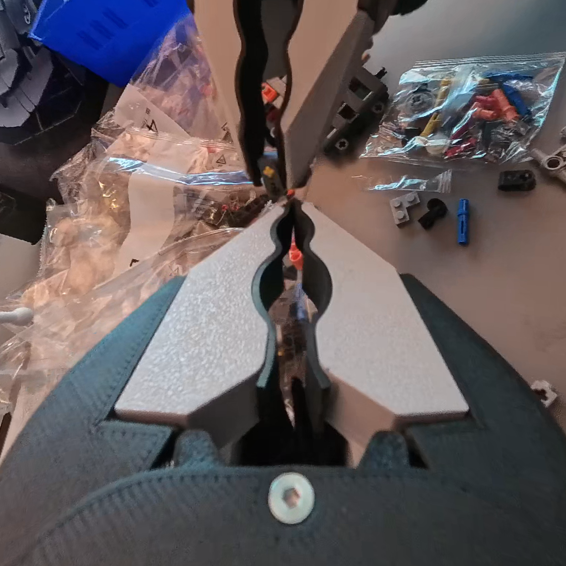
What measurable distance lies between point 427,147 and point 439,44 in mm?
81

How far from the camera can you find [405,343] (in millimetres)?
77

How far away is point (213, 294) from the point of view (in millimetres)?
90

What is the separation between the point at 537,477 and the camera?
57 millimetres

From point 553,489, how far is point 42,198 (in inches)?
19.19

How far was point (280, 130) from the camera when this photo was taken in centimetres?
12.7

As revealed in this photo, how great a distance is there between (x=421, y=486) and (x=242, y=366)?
0.118 feet

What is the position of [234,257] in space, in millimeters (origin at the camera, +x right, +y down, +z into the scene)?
(-13, -8, 102)

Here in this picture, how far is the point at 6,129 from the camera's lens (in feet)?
1.26

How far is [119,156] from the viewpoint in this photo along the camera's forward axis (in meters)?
0.29

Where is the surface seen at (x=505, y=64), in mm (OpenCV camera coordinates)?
(125, -124, 189)

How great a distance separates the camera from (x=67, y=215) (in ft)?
1.17

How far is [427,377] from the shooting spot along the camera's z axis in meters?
0.07

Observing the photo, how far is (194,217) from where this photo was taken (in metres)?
0.27

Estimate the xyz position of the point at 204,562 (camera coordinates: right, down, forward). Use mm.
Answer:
(-9, 32, 48)
